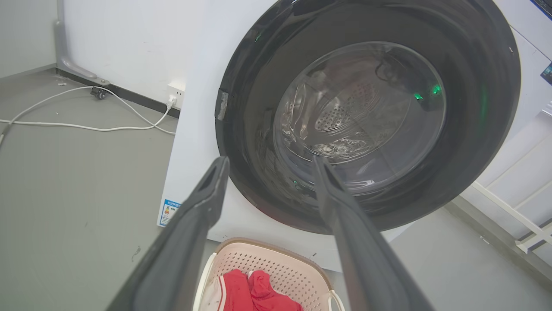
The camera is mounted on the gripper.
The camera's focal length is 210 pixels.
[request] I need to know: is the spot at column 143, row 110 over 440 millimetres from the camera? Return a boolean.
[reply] True
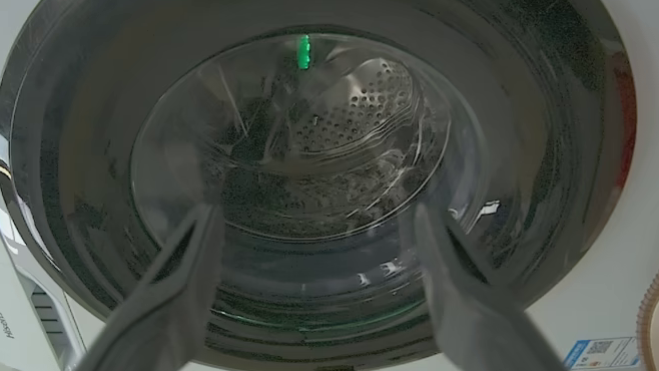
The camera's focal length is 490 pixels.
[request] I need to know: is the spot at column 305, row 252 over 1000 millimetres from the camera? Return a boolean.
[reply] False
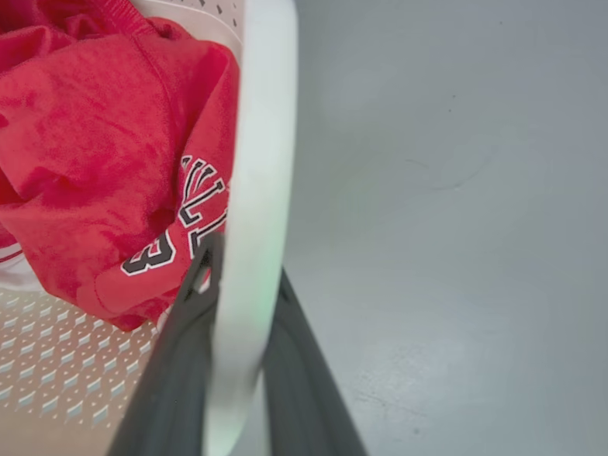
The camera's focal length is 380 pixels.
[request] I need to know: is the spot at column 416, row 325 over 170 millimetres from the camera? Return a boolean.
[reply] True
